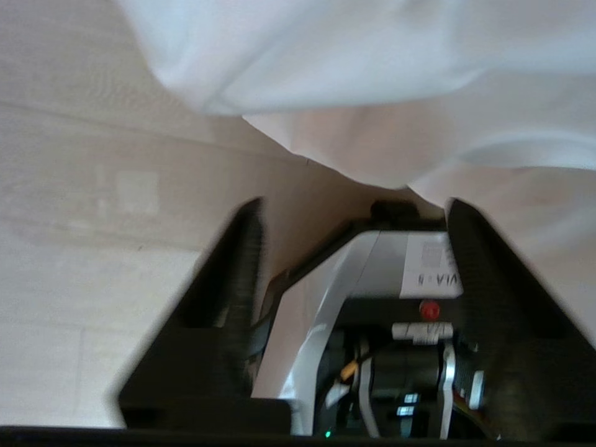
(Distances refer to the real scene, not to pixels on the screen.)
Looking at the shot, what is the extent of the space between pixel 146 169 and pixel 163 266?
187 mm

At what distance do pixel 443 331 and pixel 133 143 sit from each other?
2.030 feet

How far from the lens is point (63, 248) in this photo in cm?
78.0

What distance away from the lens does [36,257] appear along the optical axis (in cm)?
78.2

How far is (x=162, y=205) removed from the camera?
30.30 inches

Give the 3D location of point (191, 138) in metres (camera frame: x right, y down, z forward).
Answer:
(-0.191, -0.153, 0.744)

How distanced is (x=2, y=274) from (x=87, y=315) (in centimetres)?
16.8

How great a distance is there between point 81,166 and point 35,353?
39.4cm

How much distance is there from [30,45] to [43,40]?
0.024 m

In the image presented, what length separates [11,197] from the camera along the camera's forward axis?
0.755 metres

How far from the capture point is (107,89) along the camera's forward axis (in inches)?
28.28

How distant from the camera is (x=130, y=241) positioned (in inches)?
30.86

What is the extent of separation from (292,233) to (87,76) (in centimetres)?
45.0

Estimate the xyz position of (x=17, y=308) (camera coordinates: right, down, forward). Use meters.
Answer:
(-0.539, 0.165, 0.802)

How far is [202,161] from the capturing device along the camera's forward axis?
0.752 m

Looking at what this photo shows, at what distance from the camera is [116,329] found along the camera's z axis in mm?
824

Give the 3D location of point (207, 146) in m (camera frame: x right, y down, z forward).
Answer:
(-0.163, -0.139, 0.747)

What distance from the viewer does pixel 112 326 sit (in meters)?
0.822
